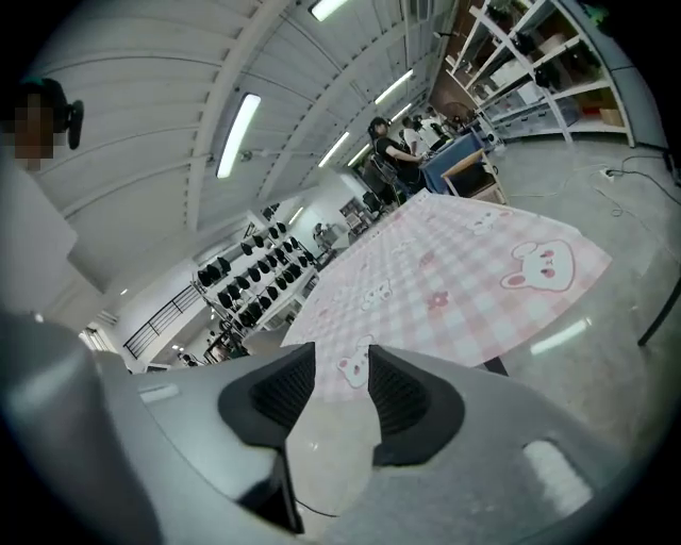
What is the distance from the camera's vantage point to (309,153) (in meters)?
3.58

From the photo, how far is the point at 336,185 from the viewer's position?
16.612ft

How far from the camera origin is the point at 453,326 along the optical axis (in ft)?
0.54

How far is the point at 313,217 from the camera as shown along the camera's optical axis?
5.36 metres

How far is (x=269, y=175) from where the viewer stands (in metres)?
3.18

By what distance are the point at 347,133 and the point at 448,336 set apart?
448.6cm

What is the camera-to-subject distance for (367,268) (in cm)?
51.6

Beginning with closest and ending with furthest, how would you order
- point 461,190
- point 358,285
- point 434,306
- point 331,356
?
point 434,306 < point 331,356 < point 358,285 < point 461,190

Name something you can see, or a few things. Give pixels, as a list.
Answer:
- grey floor (560, 335)

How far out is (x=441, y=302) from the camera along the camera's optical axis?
8.13 inches

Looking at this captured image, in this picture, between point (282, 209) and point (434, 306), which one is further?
point (282, 209)

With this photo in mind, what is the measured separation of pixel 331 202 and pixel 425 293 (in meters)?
5.48

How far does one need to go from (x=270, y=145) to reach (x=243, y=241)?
1.82 meters

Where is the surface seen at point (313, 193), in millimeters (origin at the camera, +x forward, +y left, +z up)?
(5104, 982, 2479)

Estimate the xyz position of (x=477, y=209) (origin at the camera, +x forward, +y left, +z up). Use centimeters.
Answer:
(28.3, -29.9, 12.7)

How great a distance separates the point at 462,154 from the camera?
3.463 ft

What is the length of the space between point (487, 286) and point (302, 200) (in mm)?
5702

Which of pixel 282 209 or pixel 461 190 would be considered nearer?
pixel 461 190
